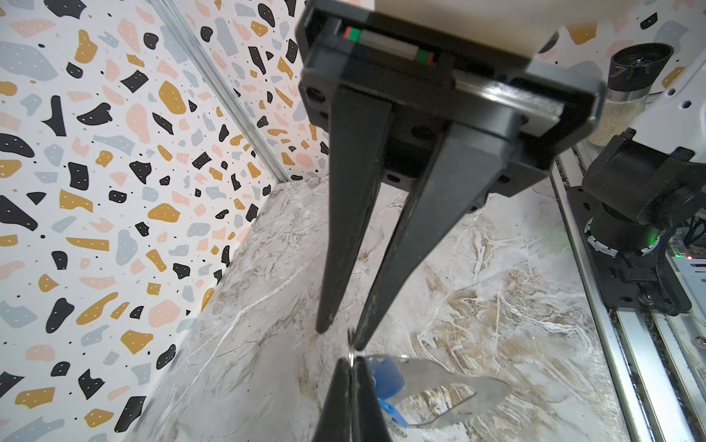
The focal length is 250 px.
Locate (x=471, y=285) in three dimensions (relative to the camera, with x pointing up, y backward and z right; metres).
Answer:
(-0.078, -0.389, 0.194)

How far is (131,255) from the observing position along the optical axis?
49.9 cm

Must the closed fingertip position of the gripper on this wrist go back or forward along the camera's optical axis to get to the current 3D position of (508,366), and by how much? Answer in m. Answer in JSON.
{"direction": "forward", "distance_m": 0.217}

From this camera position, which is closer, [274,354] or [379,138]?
[379,138]

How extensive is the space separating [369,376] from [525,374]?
32.4 centimetres

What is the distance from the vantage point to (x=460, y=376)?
31.4cm

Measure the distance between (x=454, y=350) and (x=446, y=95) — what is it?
350 mm

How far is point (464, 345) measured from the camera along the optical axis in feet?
1.125

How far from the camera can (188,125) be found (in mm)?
607

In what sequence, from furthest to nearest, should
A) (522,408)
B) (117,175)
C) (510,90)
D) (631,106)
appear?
(117,175), (631,106), (522,408), (510,90)

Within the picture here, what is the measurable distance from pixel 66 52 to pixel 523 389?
2.800ft

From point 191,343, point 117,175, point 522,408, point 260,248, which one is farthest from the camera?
point 260,248

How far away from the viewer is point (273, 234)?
0.667 m

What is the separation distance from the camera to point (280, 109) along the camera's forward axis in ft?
2.278

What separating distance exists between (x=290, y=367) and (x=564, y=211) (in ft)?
1.671

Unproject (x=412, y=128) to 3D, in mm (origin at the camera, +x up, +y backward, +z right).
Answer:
(34, -86, 22)

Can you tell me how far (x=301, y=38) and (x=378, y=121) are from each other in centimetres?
4.0

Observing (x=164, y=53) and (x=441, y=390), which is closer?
(x=441, y=390)

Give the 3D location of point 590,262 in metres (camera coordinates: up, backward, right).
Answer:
(-0.038, -0.342, 0.337)

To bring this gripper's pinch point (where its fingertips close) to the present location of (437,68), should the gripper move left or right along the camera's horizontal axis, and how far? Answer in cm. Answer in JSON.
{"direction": "right", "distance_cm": 2.9}

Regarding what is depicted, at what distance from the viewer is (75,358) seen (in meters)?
0.423

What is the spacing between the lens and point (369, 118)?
0.257 ft

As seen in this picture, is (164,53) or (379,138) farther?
(164,53)

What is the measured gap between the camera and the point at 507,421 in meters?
0.282

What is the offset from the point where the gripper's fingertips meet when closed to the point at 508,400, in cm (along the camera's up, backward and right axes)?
(-13.4, -19.7, 19.1)

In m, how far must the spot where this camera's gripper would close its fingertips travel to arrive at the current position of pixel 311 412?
0.339

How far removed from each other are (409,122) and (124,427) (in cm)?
71.2
